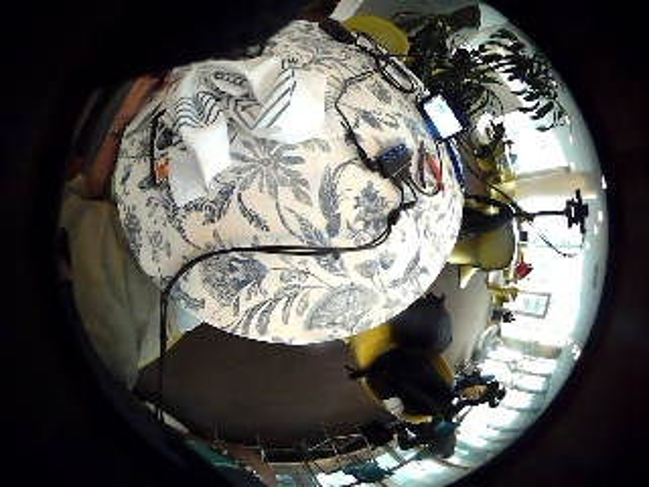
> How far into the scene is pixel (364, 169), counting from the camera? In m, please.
0.236 m.
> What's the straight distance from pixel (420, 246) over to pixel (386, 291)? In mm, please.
118 mm.
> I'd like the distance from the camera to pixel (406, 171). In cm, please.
25.9 cm.
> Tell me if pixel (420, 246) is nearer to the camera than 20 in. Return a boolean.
True
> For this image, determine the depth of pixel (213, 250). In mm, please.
160 mm.
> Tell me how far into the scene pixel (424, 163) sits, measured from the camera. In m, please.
0.301 m.
